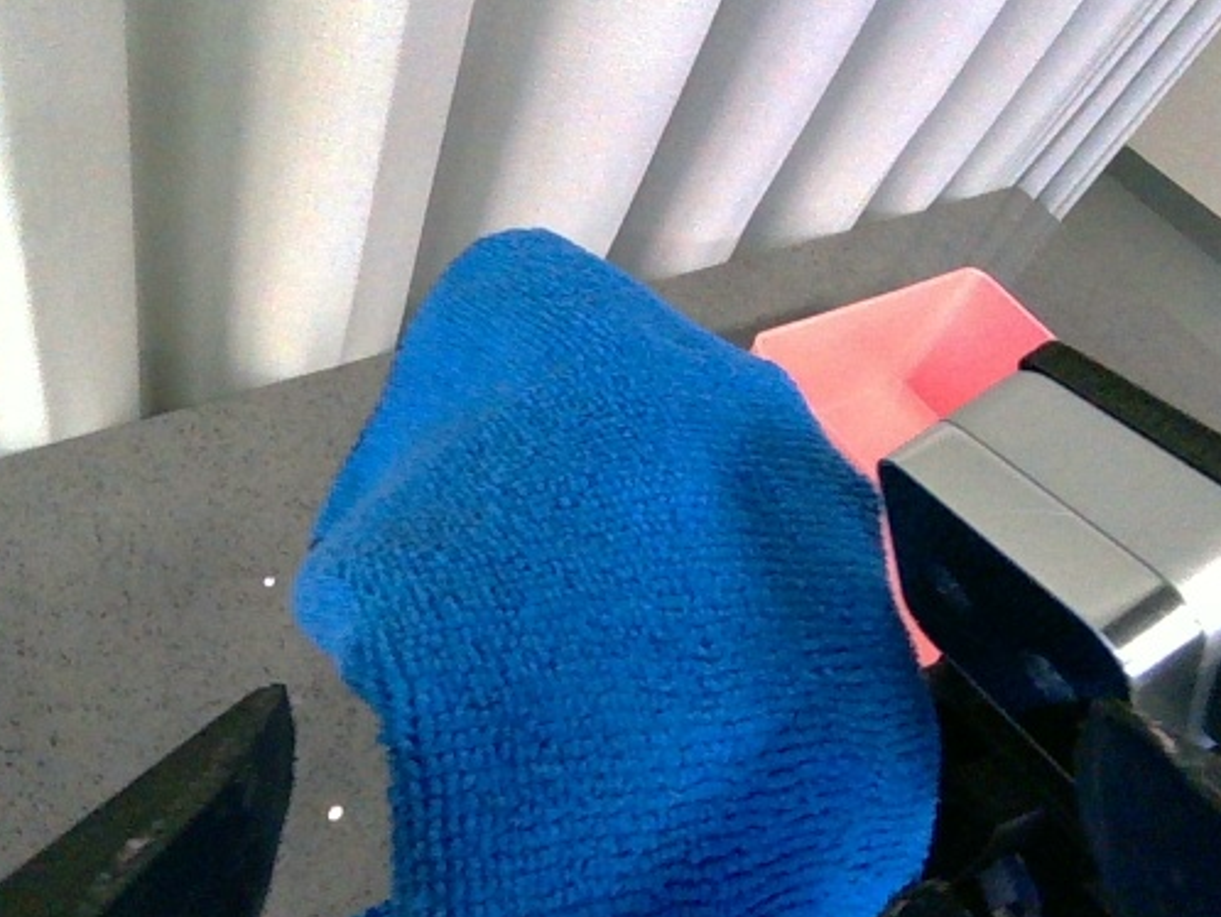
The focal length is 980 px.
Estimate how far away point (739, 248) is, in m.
0.815
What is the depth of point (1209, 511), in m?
0.110
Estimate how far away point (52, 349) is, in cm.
44.6
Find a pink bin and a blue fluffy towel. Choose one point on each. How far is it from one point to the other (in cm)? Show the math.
Pink bin: at (878, 366), depth ≈ 71.9 cm
Blue fluffy towel: at (597, 582), depth ≈ 11.5 cm
Difference across the image ≈ 24.3 cm
Depth difference = 71.9 - 11.5 = 60.4 cm
Straight-line distance = sqrt(difference across the image^2 + depth difference^2) = sqrt(24.3^2 + 60.4^2) = 65.1 cm
